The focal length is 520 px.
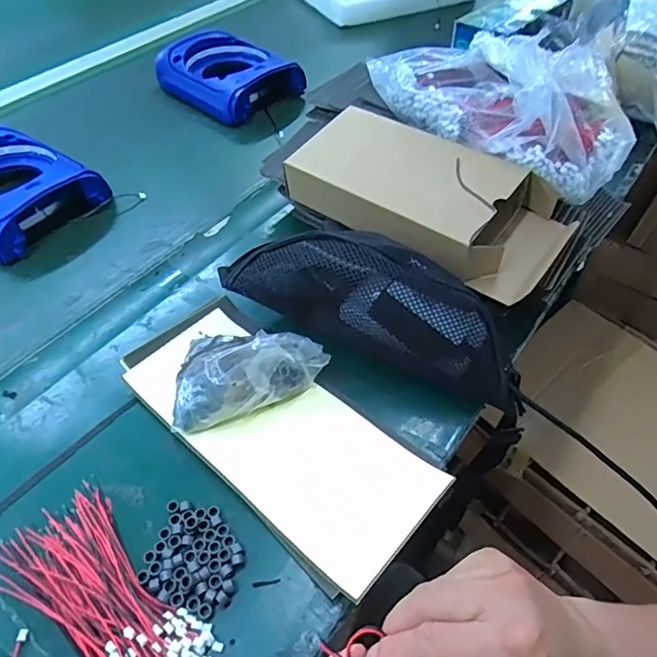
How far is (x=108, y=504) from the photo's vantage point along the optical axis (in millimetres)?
430

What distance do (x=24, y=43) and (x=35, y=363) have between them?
105.8 cm

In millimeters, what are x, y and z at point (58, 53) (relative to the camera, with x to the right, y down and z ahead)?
(-653, -666, 1261)

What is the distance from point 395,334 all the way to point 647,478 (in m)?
0.779

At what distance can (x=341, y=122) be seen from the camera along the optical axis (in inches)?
22.71

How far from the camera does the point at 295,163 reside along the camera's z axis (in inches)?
22.08

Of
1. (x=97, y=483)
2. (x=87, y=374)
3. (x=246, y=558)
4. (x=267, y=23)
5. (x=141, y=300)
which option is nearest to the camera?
(x=246, y=558)

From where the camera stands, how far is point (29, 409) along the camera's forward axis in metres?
0.490

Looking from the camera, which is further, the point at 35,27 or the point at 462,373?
the point at 35,27

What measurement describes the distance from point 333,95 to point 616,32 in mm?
401

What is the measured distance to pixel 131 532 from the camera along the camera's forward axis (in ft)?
1.368

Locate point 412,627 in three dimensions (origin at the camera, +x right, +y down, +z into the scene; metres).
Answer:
(0.041, 0.146, 0.253)

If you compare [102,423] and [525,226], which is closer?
[102,423]

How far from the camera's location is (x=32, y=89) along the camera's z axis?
0.862 meters

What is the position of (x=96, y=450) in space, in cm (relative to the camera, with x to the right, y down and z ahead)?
(-20.5, 10.8, 46.2)

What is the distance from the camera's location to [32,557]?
401mm

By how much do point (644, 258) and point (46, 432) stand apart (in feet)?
3.816

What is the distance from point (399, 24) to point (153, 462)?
93.5 centimetres

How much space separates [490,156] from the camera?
1.760 ft

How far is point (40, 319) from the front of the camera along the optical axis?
0.566 metres

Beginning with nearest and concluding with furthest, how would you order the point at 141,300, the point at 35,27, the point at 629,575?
the point at 141,300
the point at 629,575
the point at 35,27

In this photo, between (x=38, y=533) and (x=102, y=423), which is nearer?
(x=38, y=533)

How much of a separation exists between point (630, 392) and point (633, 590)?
1.183ft
